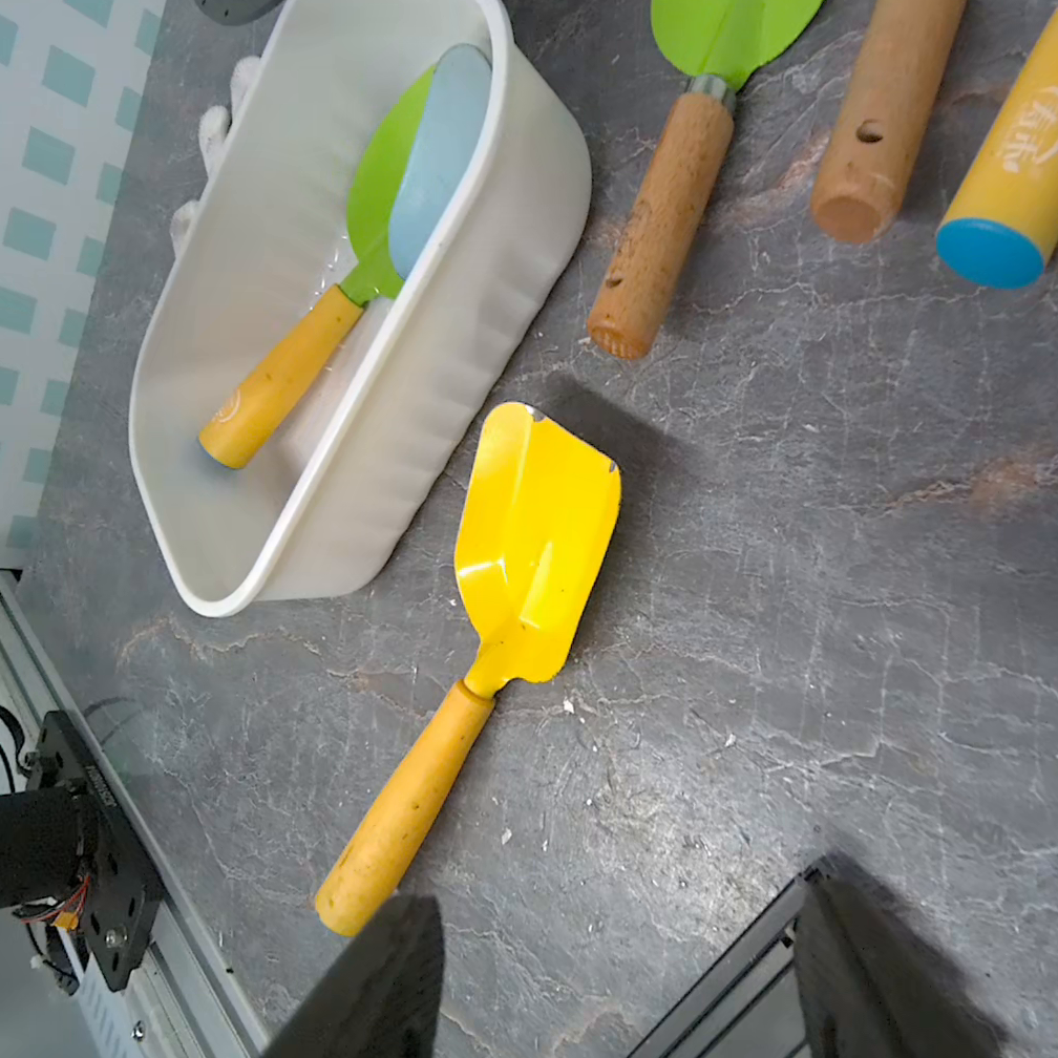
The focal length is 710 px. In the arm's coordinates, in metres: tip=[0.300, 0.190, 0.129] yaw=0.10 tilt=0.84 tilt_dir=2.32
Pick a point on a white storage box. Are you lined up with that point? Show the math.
White storage box: pixel (456, 373)
Spot straight below the gripper: (623, 948)
Error right in the picture ≈ -0.133 m
Error up in the picture ≈ 0.137 m
Picture right, in the arm's axes = (cos(yaw), sin(yaw)) = (cos(0.10), sin(0.10)) = (0.995, 0.100)
Picture up, in the arm's axes = (-sin(yaw), cos(yaw)) = (-0.100, 0.995)
Move = error right * picture right + error up * picture up = -0.133 * (0.995, 0.100) + 0.137 * (-0.100, 0.995) = (-0.146, 0.123) m
Goal = tip + move = (0.300, 0.190) + (-0.146, 0.123) = (0.154, 0.313) m
Distance to move = sqrt((-0.146)^2 + 0.123^2) = 0.191 m
Lined up (within 0.02 m)? 0.191 >= 0.02, so no
